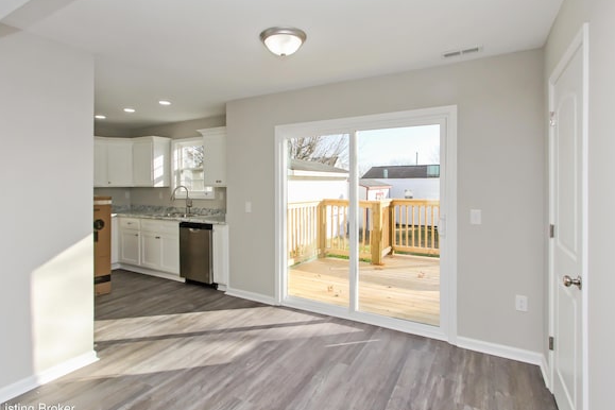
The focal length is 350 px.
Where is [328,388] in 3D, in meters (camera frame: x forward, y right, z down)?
(2.43, 0.14, 1.28)

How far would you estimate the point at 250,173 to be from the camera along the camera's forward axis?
4.26m

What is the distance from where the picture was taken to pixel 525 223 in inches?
112

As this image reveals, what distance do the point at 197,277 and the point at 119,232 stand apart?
6.36 ft

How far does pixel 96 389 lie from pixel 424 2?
3.30 m

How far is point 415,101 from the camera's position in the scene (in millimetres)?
3227

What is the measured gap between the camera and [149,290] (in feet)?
15.1

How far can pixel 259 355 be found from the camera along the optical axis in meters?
2.89

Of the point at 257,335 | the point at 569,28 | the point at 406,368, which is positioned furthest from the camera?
the point at 257,335

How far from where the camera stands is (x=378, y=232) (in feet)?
12.0

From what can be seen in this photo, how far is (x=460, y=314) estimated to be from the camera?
3.11 meters

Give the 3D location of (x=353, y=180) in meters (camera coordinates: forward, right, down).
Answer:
(3.65, 0.48, -0.26)

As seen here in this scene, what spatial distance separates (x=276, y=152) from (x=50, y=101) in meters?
2.20

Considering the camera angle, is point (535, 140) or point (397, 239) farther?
point (397, 239)

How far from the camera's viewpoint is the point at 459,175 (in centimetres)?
307

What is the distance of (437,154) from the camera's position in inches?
127

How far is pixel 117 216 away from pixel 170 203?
33.9 inches

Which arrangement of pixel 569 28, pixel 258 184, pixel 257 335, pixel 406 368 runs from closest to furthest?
1. pixel 569 28
2. pixel 406 368
3. pixel 257 335
4. pixel 258 184

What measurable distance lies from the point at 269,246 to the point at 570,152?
3.02 metres

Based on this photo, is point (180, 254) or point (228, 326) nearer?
point (228, 326)

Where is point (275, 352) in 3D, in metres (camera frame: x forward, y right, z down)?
(2.95, -0.28, 1.26)

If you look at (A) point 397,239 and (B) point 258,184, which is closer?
(A) point 397,239

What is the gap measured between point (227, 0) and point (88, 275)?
2.28m
